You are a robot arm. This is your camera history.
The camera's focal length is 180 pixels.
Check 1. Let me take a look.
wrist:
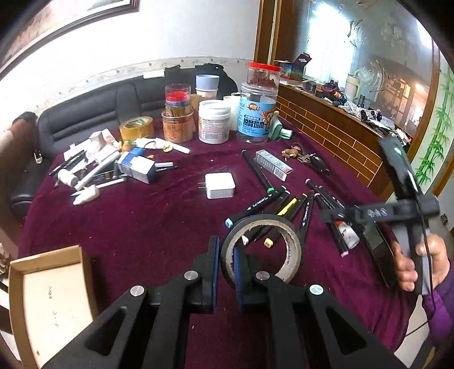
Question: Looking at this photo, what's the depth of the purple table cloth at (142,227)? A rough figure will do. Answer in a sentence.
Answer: Its depth is about 26 centimeters.

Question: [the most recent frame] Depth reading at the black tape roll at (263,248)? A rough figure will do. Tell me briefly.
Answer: Maybe 26 centimeters.

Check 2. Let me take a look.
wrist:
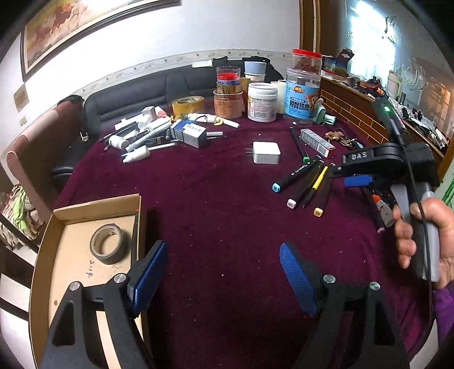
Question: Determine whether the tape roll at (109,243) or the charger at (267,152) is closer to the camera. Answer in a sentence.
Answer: That would be the tape roll.

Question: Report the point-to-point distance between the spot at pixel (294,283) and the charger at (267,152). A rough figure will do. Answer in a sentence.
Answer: It's about 27 centimeters.

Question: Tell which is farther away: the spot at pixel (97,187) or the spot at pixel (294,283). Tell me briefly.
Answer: the spot at pixel (97,187)

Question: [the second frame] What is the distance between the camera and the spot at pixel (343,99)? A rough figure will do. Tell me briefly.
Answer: Approximately 87 centimeters.

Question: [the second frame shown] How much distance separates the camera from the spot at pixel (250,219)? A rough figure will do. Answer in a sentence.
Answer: It's roughly 24 centimeters from the lens.

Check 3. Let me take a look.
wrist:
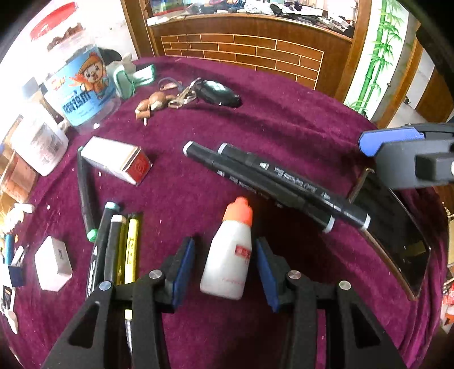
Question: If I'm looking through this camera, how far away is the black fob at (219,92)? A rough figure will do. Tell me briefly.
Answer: Maybe 20 centimeters.

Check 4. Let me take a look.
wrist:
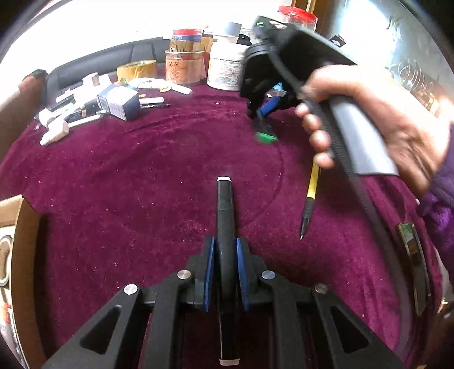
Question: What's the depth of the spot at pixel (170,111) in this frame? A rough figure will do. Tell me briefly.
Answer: About 25 centimeters from the camera.

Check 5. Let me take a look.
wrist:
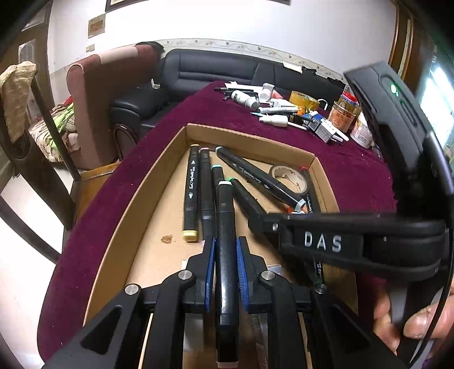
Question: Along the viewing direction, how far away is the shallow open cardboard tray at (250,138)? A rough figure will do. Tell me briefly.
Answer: About 24 centimeters from the camera.

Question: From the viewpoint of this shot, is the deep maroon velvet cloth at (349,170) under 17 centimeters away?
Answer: nope

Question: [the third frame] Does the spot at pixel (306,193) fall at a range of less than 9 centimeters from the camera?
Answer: nope

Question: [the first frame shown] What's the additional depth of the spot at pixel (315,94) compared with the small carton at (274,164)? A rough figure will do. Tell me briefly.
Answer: About 56 centimeters further away.

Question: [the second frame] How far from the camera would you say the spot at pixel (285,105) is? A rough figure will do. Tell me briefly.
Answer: About 44 centimeters.

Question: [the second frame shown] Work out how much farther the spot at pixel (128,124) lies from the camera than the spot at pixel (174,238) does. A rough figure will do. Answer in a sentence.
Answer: That's about 26 centimeters.

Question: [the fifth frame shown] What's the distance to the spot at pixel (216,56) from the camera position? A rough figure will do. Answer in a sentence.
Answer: I'd say 112 centimeters.

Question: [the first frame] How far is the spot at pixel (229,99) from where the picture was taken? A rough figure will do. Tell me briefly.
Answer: Depth: 46 centimeters.

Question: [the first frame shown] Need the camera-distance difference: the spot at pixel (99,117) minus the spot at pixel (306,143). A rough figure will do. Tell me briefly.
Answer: Just about 49 centimeters.

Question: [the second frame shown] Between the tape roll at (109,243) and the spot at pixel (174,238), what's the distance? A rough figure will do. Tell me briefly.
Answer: Roughly 10 centimeters in a straight line.

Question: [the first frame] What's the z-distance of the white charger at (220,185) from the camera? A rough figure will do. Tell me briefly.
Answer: Roughly 31 centimeters from the viewpoint.

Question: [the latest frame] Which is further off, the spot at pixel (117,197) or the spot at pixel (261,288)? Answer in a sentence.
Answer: That's the spot at pixel (117,197).

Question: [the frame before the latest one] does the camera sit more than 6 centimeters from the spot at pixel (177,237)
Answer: yep

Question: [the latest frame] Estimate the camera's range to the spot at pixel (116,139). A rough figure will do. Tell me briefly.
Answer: Approximately 111 centimeters.

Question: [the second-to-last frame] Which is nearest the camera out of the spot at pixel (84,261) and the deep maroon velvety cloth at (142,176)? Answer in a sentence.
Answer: The spot at pixel (84,261) is in front.

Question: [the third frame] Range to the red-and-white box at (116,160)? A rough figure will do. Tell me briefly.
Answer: Roughly 14 centimeters.

